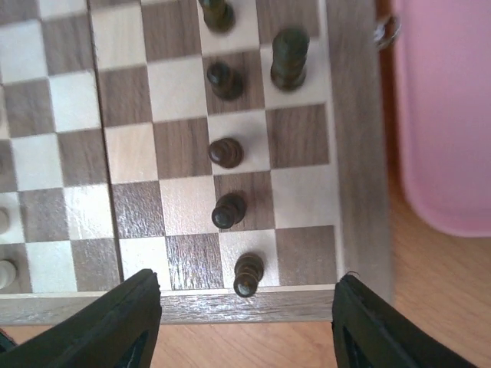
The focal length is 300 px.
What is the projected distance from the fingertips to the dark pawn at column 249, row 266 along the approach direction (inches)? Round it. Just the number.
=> 2
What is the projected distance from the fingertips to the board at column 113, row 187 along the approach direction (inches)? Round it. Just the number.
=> 3
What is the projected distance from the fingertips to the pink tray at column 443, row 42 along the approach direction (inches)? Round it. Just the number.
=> 4
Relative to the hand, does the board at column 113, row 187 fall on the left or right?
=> left
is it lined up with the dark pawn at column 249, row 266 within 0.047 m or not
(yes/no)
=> yes
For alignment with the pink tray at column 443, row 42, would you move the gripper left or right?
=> right
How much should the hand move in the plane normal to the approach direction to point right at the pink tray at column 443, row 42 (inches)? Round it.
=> 4 to the right, 3 up
